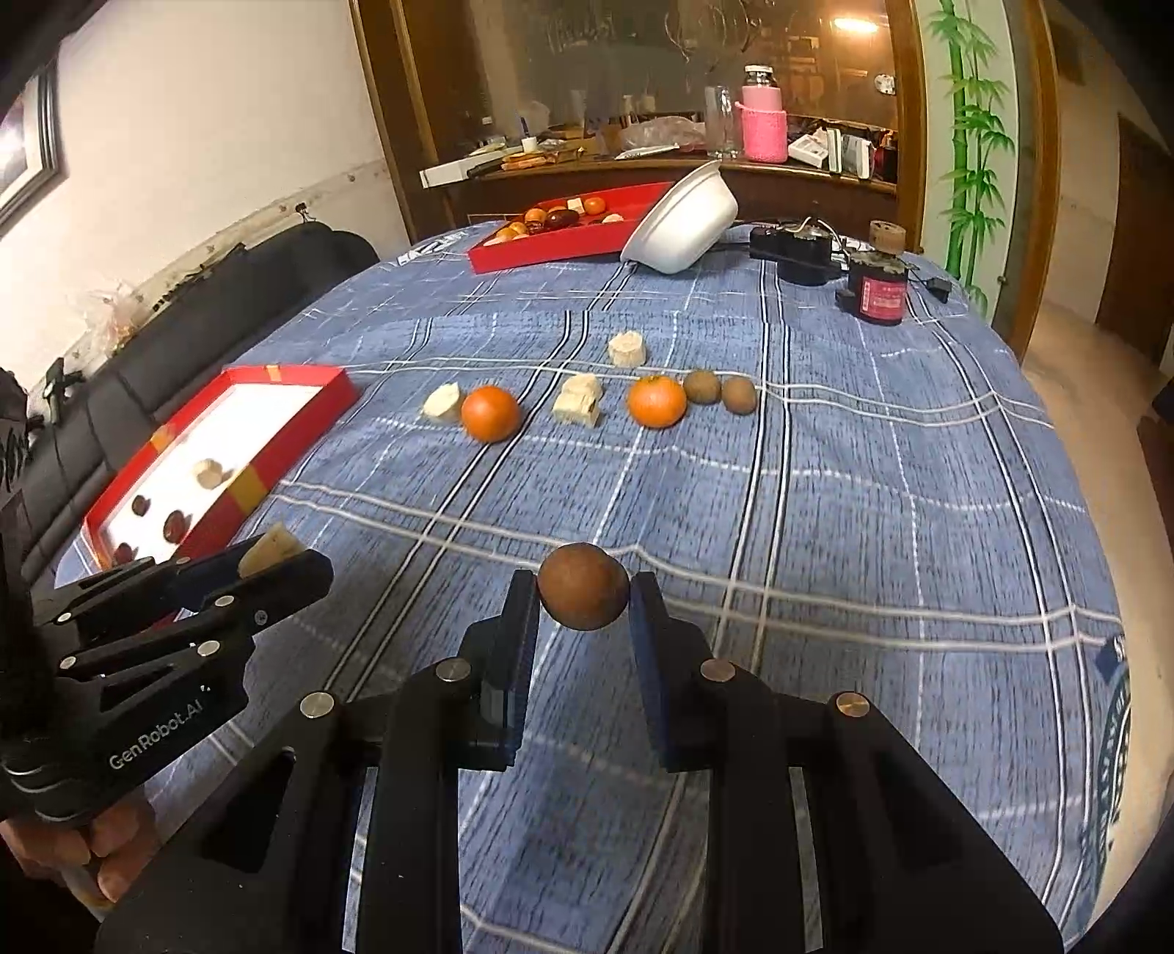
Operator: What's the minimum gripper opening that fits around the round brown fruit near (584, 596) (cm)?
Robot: about 2.4 centimetres
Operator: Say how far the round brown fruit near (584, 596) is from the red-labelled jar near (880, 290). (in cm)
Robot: about 36.4 centimetres
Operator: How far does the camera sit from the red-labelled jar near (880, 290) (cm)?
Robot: about 29.3 centimetres
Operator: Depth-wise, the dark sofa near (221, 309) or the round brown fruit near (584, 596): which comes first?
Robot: the round brown fruit
